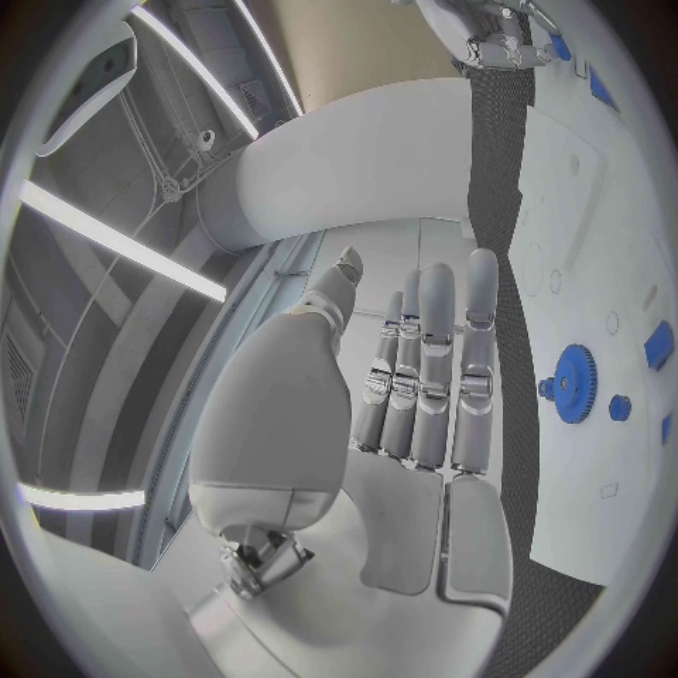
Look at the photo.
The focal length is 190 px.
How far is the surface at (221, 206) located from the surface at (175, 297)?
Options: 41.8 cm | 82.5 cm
82.5 cm
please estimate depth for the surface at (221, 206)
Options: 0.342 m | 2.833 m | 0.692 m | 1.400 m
1.400 m
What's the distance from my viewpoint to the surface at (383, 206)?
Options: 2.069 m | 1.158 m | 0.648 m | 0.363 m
1.158 m
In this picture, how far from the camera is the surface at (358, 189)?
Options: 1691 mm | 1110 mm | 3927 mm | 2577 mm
1110 mm
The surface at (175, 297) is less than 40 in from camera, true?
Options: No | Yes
No
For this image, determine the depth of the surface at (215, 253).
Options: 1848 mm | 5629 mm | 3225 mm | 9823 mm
1848 mm
